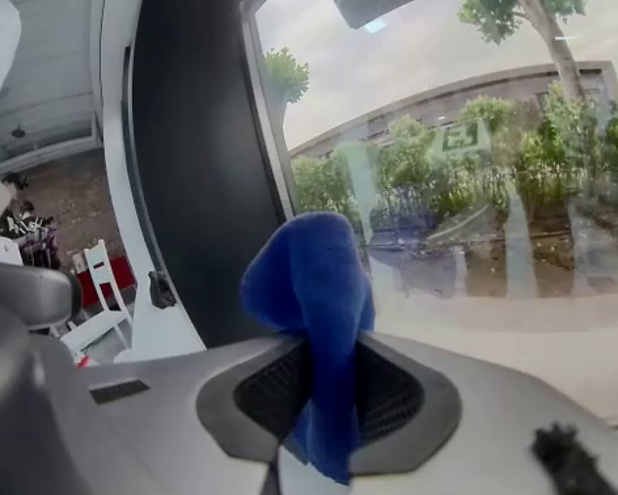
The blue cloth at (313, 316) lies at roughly 9.3cm from the camera.
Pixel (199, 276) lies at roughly 20.2cm from the camera.
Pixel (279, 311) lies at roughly 11.2cm from the camera.
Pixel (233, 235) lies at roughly 20.0cm from the camera.
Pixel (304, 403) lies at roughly 9.6cm from the camera.
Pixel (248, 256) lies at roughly 20.9cm from the camera.
